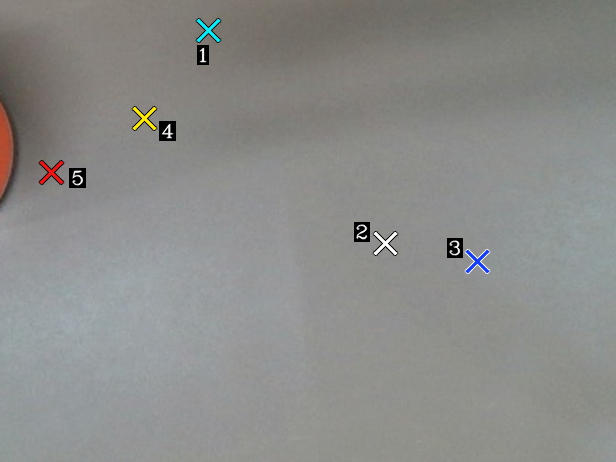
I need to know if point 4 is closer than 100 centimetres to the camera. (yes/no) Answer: yes
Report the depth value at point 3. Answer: Its depth is about 66.4 centimetres.
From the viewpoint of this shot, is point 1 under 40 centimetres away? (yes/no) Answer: no
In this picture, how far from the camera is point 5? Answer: Approximately 59.5 centimetres.
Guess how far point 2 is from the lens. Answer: The depth is 64.8 centimetres.
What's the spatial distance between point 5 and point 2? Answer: I get 33.8 centimetres.
